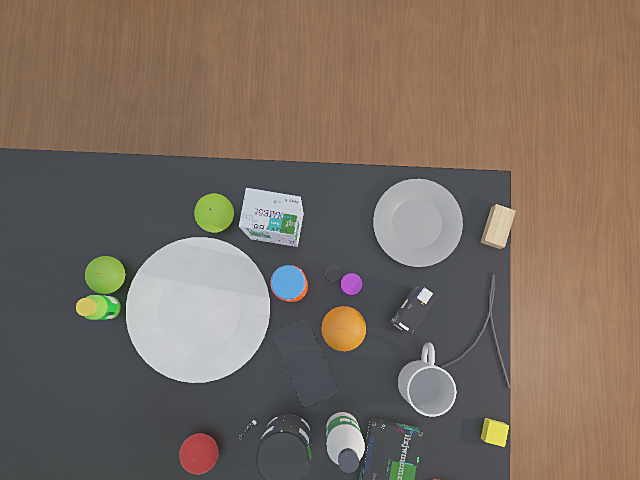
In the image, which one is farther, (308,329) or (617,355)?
(617,355)

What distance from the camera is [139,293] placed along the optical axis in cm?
105.1

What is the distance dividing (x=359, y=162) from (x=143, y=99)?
725mm

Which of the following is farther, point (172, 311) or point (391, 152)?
point (391, 152)

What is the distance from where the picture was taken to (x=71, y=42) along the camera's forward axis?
1844 millimetres

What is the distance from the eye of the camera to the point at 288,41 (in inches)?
72.59

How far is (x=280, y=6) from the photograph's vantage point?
6.101ft

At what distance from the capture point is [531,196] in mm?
1777

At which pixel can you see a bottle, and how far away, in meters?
[98,307], 0.969 meters

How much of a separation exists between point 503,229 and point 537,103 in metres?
0.945

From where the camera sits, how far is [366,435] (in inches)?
40.55

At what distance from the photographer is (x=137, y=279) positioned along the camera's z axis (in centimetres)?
105.3

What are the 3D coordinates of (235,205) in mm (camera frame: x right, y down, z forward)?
(-162, -66, 1085)

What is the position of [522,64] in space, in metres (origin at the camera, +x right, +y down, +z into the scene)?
(0.658, -0.570, 1.833)

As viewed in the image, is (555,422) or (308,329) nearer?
(308,329)

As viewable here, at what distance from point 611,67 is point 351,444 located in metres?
1.590

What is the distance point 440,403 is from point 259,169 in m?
0.544

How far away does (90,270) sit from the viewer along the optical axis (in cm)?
100.9
